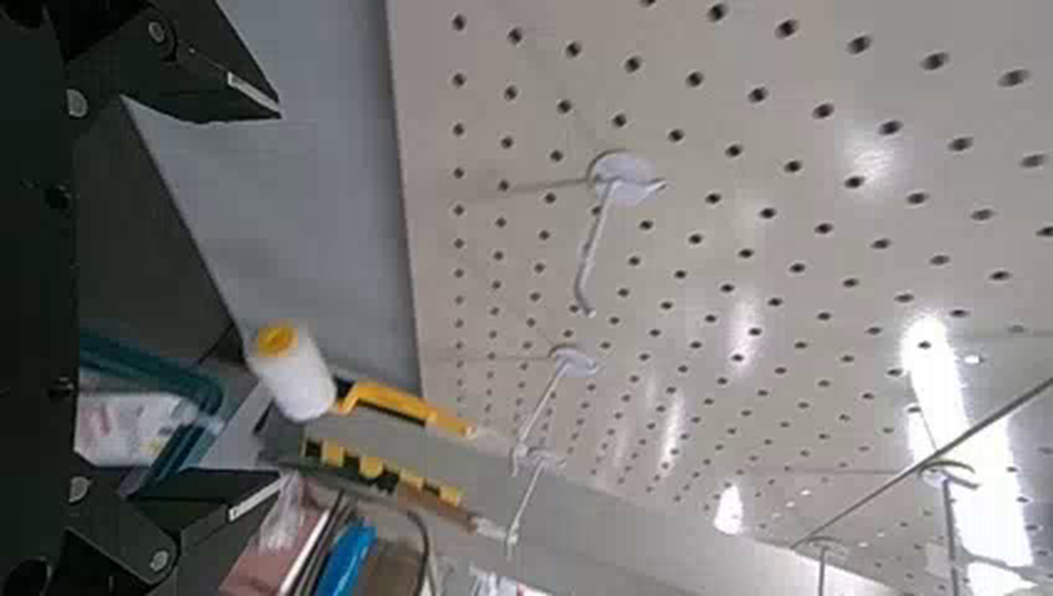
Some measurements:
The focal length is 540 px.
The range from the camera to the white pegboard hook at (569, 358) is 41.8 centimetres.
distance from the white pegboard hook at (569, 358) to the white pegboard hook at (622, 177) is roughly 17.0 centimetres
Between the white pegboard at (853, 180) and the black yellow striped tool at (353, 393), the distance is 34.0 centimetres.
